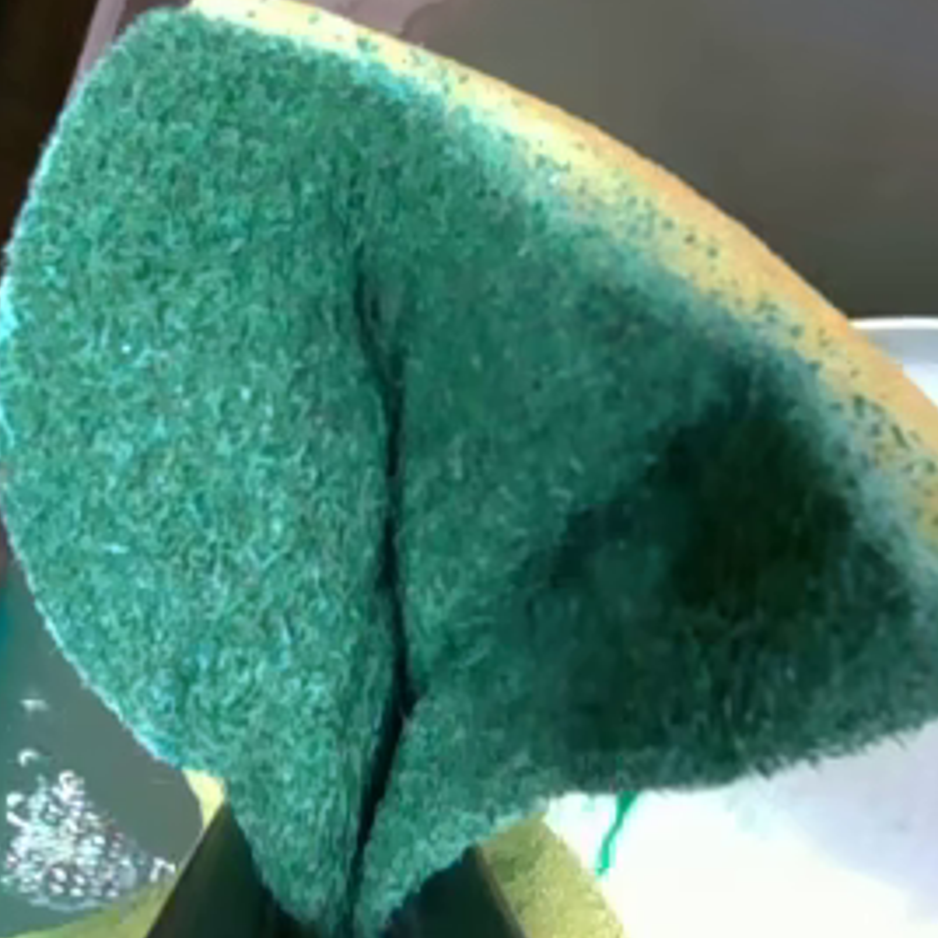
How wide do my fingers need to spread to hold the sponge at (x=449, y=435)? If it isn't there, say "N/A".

6.4 cm

